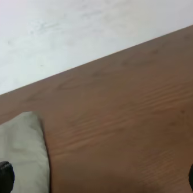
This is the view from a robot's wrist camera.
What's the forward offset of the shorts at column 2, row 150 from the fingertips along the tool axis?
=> approx. 19 cm
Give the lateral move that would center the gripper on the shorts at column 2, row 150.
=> left: 17 cm
